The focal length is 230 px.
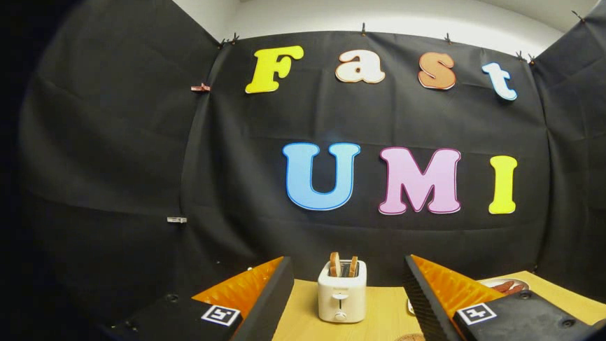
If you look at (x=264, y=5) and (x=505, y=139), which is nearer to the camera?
(x=505, y=139)

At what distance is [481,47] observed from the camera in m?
0.83

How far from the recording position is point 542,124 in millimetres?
680

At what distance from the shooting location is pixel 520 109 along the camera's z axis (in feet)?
2.38

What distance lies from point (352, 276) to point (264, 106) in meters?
0.85

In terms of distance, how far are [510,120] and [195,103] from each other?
5.181ft

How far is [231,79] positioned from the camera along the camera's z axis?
1064 mm

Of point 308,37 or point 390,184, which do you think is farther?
point 308,37

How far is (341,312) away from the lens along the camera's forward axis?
17.69 inches

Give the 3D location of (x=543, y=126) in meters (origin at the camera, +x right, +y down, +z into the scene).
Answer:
(1.243, -0.271, 0.678)

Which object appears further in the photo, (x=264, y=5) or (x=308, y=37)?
(x=264, y=5)

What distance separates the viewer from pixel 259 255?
0.89m

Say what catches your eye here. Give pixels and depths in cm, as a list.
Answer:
- white toaster (341, 293): 45.9 cm
- plate (506, 286): 43.0 cm

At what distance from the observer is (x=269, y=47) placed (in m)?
1.07

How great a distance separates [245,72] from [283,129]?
17.69 inches

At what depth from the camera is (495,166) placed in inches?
28.61

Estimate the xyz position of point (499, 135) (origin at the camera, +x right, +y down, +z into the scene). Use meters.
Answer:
(0.873, -0.183, 0.740)

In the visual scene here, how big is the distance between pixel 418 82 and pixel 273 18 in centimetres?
105.7
